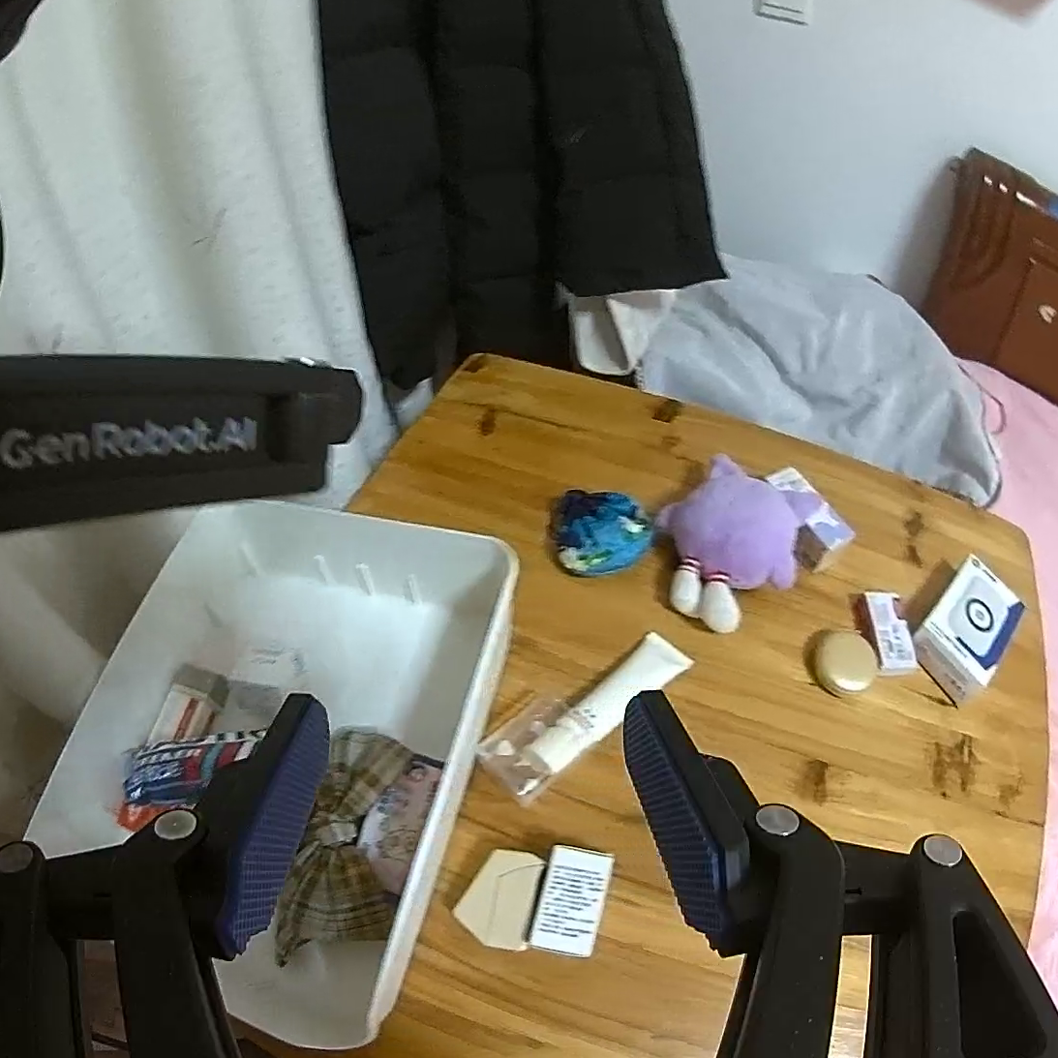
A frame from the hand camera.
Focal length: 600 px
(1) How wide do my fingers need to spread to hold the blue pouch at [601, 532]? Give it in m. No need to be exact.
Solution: 0.08 m
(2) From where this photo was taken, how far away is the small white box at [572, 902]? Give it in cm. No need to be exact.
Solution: 28 cm
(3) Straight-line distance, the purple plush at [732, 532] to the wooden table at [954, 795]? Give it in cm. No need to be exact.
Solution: 27 cm
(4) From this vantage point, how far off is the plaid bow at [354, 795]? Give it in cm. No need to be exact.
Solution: 32 cm
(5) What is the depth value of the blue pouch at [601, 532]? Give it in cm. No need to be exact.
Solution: 43 cm
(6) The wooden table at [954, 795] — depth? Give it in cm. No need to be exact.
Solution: 30 cm
